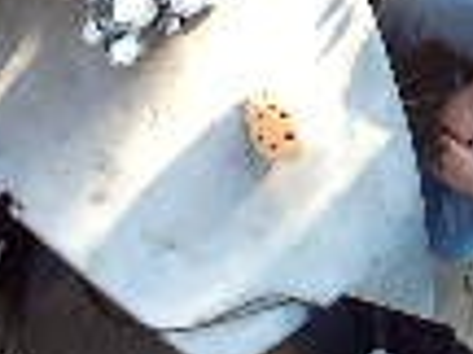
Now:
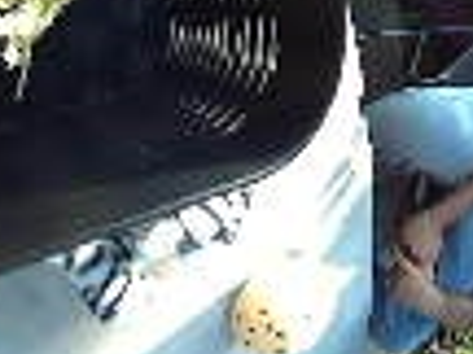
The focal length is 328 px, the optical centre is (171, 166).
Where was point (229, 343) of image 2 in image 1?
[256, 170]
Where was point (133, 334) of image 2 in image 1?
[157, 132]
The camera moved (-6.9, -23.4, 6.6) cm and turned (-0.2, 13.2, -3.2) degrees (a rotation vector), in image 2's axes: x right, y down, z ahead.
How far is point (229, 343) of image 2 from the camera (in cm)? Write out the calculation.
Match in image 1: (256, 170)
Lens distortion: too large to triangulate
Depth by eye ≈ 42.7 cm
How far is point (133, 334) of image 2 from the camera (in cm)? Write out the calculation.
Match in image 1: (157, 132)
Lens distortion: too large to triangulate
Depth by eye ≈ 33.9 cm
